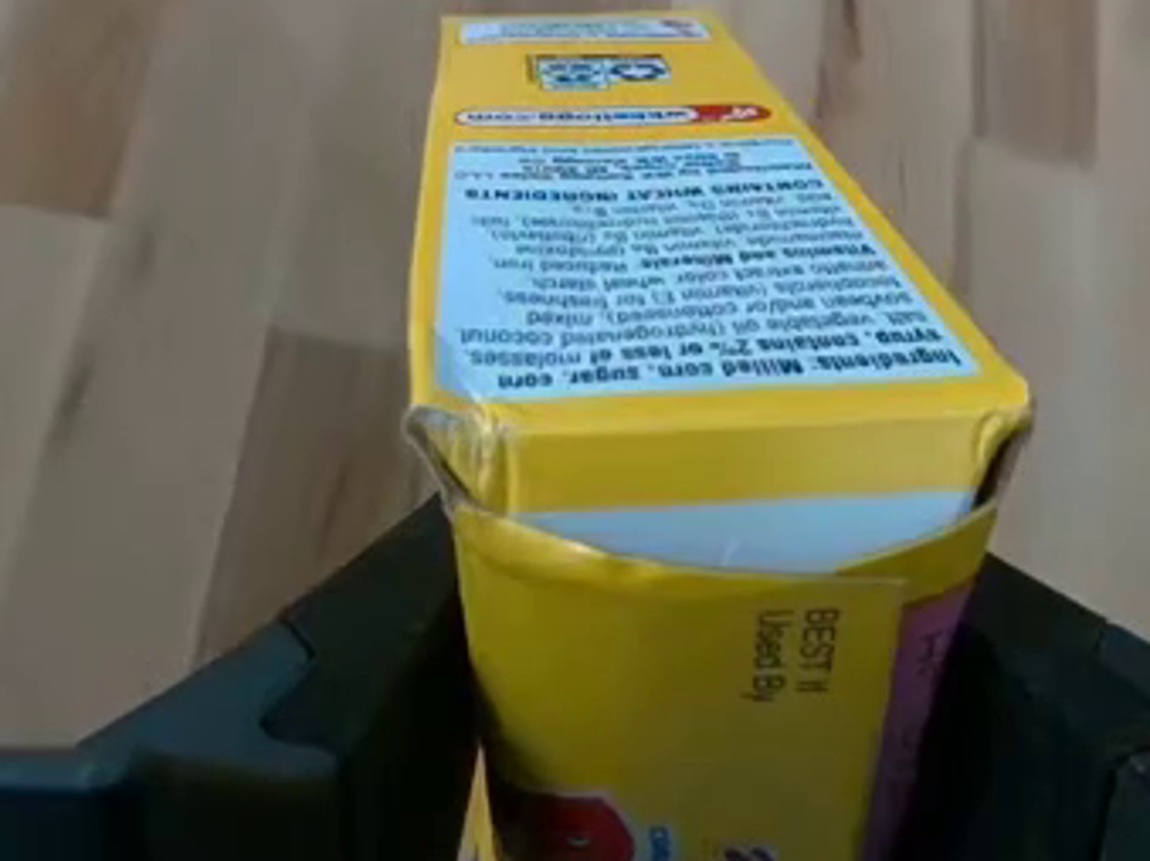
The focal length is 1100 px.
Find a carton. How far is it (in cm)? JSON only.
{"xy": [717, 422], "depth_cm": 6.5}
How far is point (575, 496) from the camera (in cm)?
6.6
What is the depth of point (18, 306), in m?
0.260
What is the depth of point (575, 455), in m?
0.065
